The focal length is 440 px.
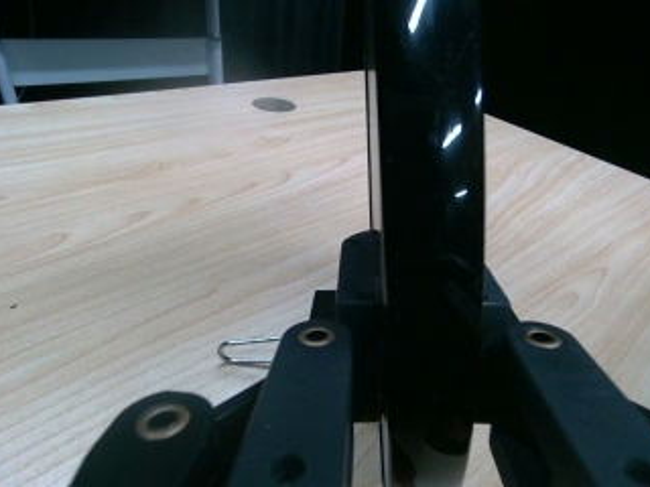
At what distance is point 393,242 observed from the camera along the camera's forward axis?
0.064 metres

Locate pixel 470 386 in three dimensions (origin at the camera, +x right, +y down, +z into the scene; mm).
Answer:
(23, 23, 68)

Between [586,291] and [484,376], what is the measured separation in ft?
0.815

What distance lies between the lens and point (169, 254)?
272 mm

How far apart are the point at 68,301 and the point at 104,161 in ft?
0.535

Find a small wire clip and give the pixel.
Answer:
(248, 352)

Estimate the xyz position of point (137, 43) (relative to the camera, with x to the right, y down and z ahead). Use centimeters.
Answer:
(-68.8, -73.7, 167.7)

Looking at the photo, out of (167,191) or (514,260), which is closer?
(514,260)

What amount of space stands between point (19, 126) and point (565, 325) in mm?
449

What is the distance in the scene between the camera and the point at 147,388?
7.70 inches

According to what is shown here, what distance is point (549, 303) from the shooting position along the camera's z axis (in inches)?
10.45

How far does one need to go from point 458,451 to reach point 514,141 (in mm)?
505

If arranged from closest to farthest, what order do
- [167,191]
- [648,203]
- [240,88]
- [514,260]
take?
[514,260], [167,191], [648,203], [240,88]

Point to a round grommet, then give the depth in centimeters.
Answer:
(275,102), 52.1 centimeters

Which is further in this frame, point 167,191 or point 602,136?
point 602,136

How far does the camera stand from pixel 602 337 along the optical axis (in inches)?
9.63

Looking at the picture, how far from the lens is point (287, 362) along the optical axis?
6.9 cm

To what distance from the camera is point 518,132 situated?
53.0 cm

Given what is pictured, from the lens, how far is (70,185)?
0.324 meters
